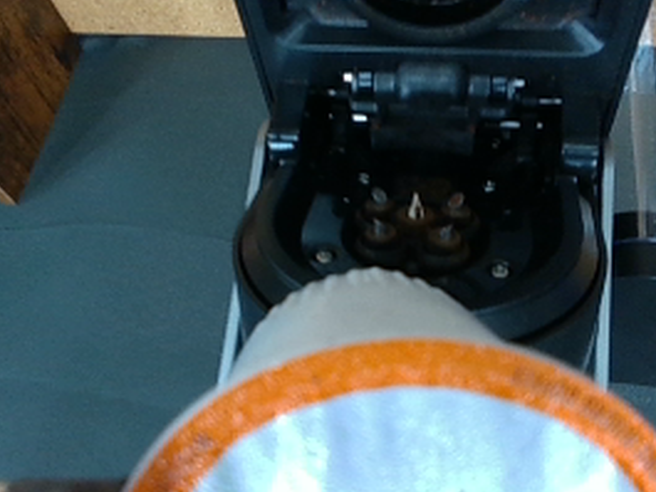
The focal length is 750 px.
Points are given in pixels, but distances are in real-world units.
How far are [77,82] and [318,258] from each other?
520 mm

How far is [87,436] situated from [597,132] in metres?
0.38

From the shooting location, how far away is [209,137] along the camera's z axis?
602 millimetres

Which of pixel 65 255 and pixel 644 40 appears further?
pixel 65 255

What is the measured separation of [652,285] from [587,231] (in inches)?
3.33

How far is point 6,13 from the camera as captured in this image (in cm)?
59.1

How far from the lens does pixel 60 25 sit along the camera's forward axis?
0.66 meters

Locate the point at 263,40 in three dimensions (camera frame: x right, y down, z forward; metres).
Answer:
(-0.021, -0.066, 0.243)

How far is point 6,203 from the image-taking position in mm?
610

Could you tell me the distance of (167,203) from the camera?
1.894 ft

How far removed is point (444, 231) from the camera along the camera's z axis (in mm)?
217

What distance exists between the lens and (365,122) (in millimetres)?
259

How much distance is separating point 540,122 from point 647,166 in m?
0.07

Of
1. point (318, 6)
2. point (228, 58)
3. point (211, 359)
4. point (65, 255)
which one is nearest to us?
point (318, 6)

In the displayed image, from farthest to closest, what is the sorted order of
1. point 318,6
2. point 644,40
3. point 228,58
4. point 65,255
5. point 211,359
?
point 228,58
point 65,255
point 211,359
point 644,40
point 318,6

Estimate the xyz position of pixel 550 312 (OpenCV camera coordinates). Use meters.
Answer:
(0.056, 0.017, 0.192)

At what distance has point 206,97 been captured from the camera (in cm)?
62.4

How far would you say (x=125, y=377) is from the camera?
1.673 ft

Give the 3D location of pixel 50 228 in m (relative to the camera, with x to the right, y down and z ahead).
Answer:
(-0.215, -0.014, 0.589)

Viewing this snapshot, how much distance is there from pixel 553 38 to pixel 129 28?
1.688 feet

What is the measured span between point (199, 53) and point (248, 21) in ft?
1.42

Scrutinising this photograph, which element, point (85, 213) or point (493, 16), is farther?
point (85, 213)

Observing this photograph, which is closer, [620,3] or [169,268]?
[620,3]
